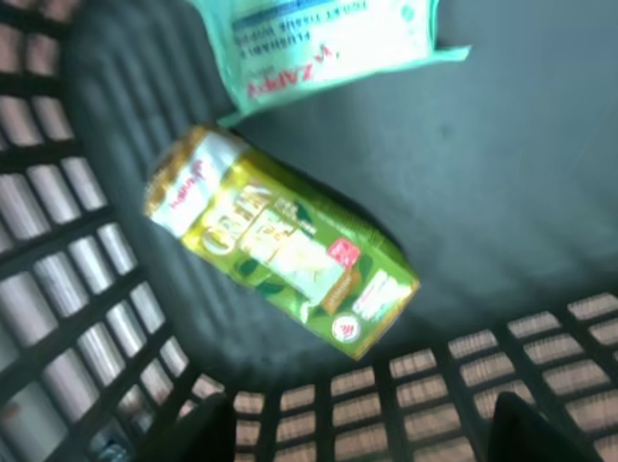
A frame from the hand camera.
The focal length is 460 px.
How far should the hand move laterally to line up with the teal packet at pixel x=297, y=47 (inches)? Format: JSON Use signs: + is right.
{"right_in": -1.0}
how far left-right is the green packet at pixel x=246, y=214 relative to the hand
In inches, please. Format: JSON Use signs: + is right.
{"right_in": -2.0}
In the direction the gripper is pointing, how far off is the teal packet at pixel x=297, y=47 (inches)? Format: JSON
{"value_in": 6.1}
